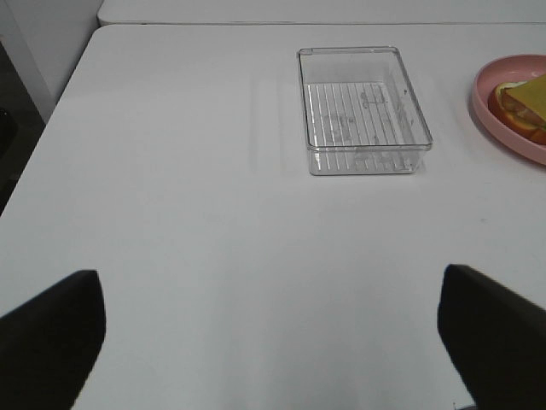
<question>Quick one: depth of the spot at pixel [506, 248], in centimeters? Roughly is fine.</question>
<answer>roughly 42 centimeters</answer>
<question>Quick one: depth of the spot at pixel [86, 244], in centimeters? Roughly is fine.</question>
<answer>roughly 42 centimeters</answer>
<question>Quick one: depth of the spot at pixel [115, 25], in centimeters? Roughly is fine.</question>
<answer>roughly 69 centimeters</answer>
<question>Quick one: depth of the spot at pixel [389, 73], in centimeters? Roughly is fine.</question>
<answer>roughly 57 centimeters</answer>
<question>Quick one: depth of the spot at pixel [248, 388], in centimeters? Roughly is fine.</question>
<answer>roughly 33 centimeters</answer>
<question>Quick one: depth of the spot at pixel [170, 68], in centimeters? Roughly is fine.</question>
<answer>roughly 62 centimeters</answer>
